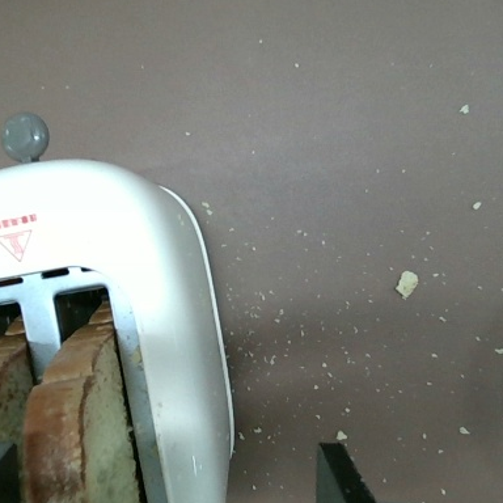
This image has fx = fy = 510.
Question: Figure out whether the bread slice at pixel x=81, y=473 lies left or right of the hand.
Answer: Should be left.

